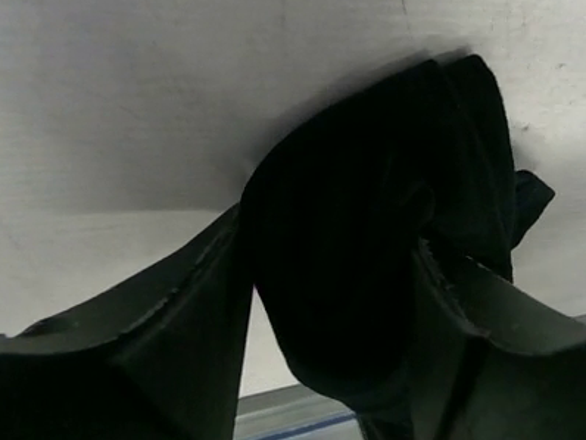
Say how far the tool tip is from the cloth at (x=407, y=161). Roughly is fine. approx. 3 centimeters
